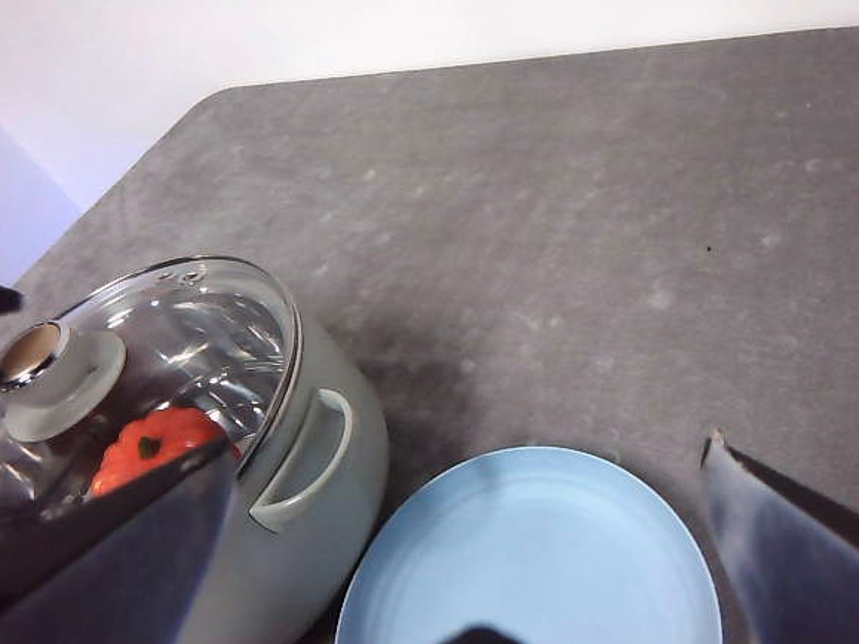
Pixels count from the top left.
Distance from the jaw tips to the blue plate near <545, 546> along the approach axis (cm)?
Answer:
Roughly 19.7 centimeters
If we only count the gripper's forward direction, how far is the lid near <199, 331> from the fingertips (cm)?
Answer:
Roughly 31.6 centimeters
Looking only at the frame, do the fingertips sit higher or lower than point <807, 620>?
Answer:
Higher
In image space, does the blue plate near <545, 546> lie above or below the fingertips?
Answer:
Below
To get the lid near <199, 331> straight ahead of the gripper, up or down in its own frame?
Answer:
Down
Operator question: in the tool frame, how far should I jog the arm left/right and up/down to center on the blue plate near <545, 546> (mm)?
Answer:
Right 44 millimeters and down 185 millimeters
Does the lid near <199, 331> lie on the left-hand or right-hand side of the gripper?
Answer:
Left
